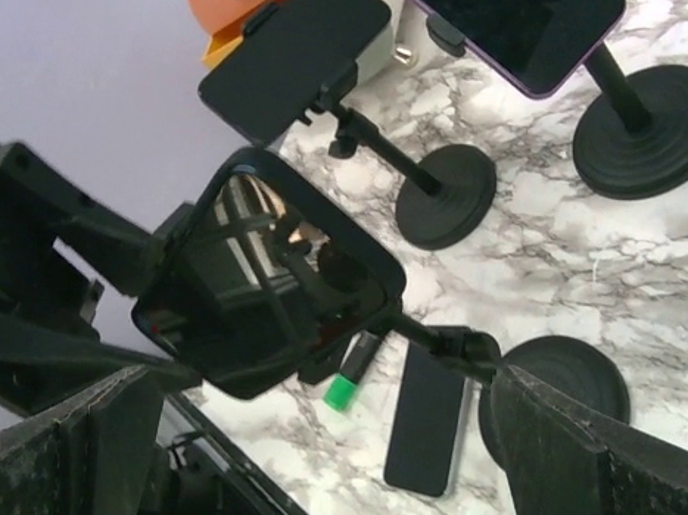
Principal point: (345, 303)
(1) If the gripper's fingertips are the origin and the axes are the camera's (x right, y down, z forward), what are the phone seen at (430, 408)'s coordinates in millimeters?
Solution: (79, 71, 346)
